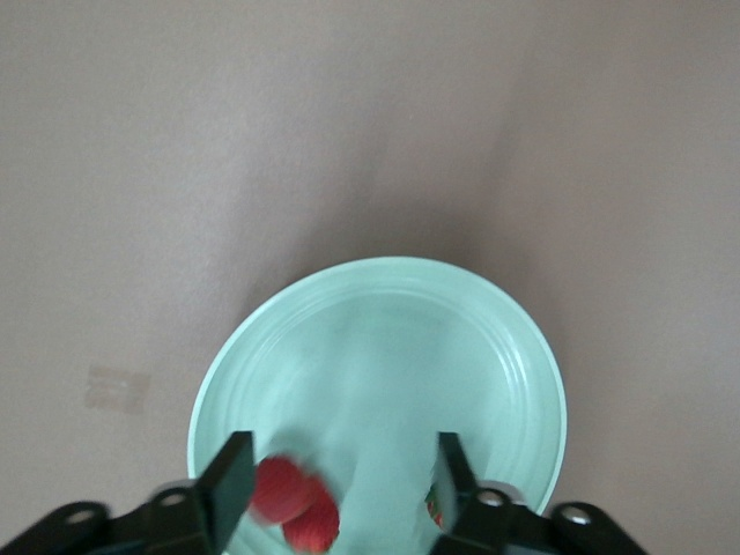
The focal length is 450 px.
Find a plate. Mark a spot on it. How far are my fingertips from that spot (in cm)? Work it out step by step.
Where the fingertips would meet: pixel (345, 451), depth ≈ 16.4 cm
Plate: pixel (382, 348), depth ≈ 24.4 cm
Forward = object depth - fingertip depth = 24.4 - 16.4 = 8.0 cm
Right of the fingertips ≈ 1.5 cm
Down from the fingertips ≈ -2.6 cm
Straight-line distance = sqrt(forward^2 + right^2 + down^2) = sqrt(8.0^2 + 1.5^2 + (-2.6)^2) = 8.5 cm
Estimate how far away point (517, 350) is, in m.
0.244
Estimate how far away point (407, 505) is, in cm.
25.7
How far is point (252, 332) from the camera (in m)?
0.217
